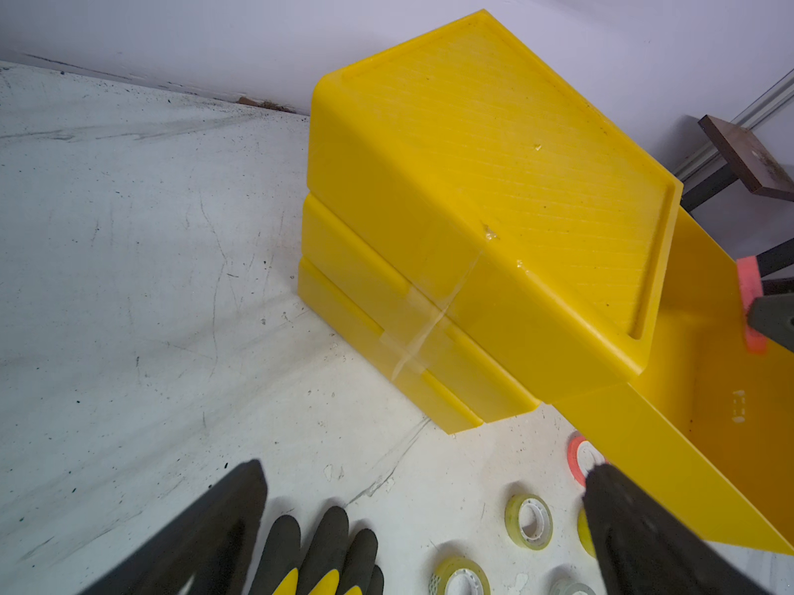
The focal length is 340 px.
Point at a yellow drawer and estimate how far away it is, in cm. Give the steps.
Location: (468, 164)
Edge pixels: (355, 64), (653, 331)
Apparent size = √((653 - 355)² + (331 - 64)²) = 400 px
Actual size ≈ 20.1 cm
Depth = focal length × actual size / apparent size = 340 × 20.1 / 400 = 17.1 cm
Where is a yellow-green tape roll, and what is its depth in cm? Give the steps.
Location: (531, 529)
Edge pixels: (504, 522), (552, 522)
Apparent size = 552 - 504 = 48 px
Actual size ≈ 4.8 cm
Depth = focal length × actual size / apparent size = 340 × 4.8 / 48 = 34.0 cm
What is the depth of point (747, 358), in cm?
26.1
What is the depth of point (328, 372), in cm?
32.4
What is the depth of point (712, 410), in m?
0.255
